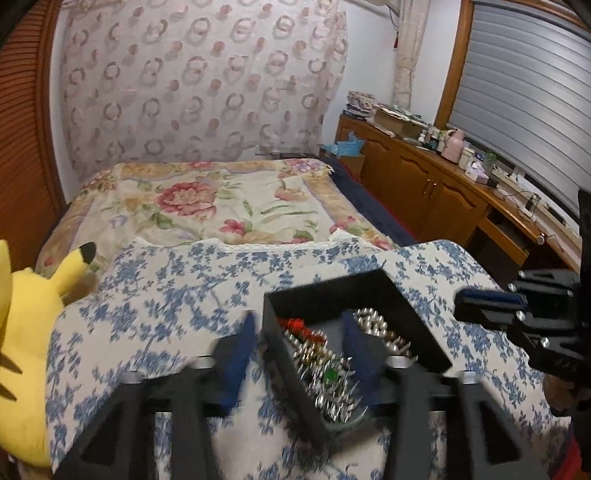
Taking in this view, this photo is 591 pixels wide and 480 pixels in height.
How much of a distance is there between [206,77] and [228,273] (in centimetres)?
160.4

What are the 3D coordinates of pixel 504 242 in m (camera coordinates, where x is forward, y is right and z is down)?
(0.923, 1.080, -0.009)

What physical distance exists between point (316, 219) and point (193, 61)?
4.993 ft

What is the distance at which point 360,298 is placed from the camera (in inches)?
9.91

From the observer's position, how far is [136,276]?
1.598ft

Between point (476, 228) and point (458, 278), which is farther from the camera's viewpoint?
point (476, 228)

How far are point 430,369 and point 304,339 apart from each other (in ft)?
0.416

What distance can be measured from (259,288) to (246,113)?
184.5 centimetres

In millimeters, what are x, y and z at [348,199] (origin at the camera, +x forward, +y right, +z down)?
(1121, 246, -190)

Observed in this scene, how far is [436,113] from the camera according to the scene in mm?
1552

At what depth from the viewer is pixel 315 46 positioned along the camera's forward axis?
1.520m

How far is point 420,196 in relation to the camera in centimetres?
142.0

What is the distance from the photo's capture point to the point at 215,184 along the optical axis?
1.051 meters

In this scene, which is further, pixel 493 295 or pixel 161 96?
pixel 161 96

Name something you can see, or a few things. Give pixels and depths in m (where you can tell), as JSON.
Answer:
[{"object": "red cord", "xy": [297, 324]}, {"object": "floral bedspread", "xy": [206, 199], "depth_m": 0.940}, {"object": "black open box", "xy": [414, 314], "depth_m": 0.203}, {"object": "yellow plush toy", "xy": [12, 342]}]

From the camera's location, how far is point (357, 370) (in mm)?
77

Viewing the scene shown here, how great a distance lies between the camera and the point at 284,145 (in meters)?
2.022

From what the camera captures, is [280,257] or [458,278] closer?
[458,278]
